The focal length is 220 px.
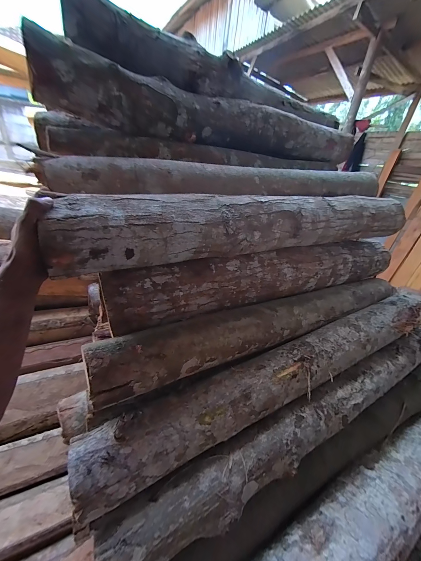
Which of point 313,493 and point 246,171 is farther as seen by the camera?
point 246,171

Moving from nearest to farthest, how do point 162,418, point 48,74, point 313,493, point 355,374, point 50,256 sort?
1. point 50,256
2. point 162,418
3. point 48,74
4. point 313,493
5. point 355,374

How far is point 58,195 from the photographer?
1.242 ft

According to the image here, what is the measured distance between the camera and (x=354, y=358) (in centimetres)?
60.8

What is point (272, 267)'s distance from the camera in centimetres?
65.6

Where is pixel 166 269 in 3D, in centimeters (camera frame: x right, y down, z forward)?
(-10.4, -2.5, 52.2)

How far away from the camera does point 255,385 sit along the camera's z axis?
0.477 m

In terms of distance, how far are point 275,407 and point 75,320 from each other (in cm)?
93.1

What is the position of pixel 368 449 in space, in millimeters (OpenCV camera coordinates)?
(428, 459, 597)

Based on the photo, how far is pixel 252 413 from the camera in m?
0.458

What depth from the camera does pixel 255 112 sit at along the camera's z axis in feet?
2.424

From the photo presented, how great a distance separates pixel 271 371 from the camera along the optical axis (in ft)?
1.653

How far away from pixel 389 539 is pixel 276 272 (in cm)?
59.7

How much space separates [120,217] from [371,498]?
77.8cm

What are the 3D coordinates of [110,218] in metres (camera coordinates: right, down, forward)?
(-0.169, -0.105, 0.373)

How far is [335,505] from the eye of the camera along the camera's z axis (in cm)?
46.6

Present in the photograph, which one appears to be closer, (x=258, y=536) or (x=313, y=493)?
(x=258, y=536)

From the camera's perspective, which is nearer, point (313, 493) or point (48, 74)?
point (48, 74)

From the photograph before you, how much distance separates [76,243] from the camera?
0.346 meters

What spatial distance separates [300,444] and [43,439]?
736mm

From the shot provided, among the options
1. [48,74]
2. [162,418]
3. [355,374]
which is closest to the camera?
[162,418]

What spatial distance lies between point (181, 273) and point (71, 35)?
61.7cm

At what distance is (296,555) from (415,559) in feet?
0.975
